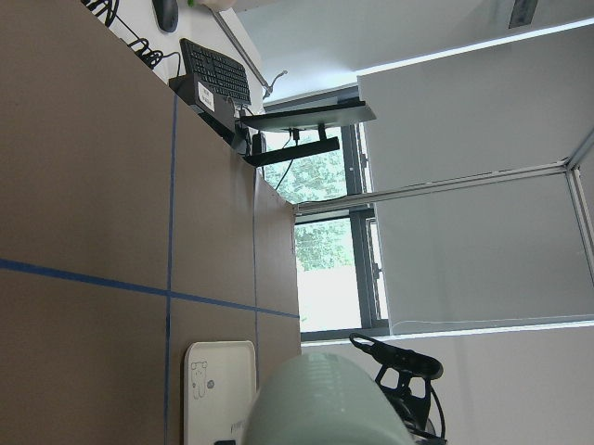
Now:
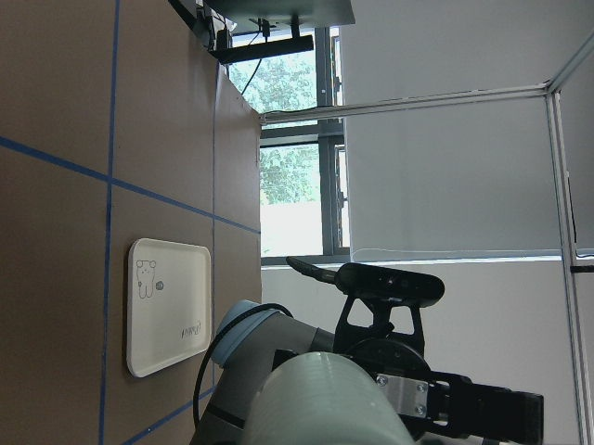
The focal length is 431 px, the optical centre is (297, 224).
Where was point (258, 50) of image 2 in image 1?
[290, 153]
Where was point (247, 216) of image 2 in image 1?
[286, 303]
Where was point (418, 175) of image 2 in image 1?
[450, 245]
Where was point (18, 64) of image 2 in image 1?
[100, 213]
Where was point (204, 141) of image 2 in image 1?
[245, 241]
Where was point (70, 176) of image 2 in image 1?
[138, 297]
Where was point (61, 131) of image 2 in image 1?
[131, 260]
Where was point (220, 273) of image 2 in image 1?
[263, 364]
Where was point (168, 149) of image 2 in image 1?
[215, 256]
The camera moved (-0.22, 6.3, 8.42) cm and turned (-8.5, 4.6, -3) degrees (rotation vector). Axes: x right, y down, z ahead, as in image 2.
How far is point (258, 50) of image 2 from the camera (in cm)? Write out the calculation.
Same point in image 1: (290, 153)
Lens distortion: small
With the camera's turn undone = (290, 153) rotated by (8.5, -4.6, 3) degrees = (260, 83)
Disparity in y = 83 - 50 = 33 px
Pixels from centre = 83 - 224 = -141 px
Depth = (focal length * move down - pixels from centre * move ahead) / disparity = (431 * 6.3 - (-141) * 8.42) / 33 = (2715.3 - (-1187.22)) / 33 = 3902.52 / 33 = 118.3 cm
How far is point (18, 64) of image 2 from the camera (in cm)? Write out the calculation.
Same point in image 1: (100, 213)
Lens distortion: small
With the camera's turn undone = (100, 213) rotated by (8.5, -4.6, 3) degrees = (55, 135)
Disparity in y = 135 - 64 = 71 px
Pixels from centre = 135 - 224 = -89 px
Depth = (focal length * move down - pixels from centre * move ahead) / disparity = (431 * 6.3 - (-89) * 8.42) / 71 = (2715.3 - (-749.38)) / 71 = 3464.68 / 71 = 48.8 cm
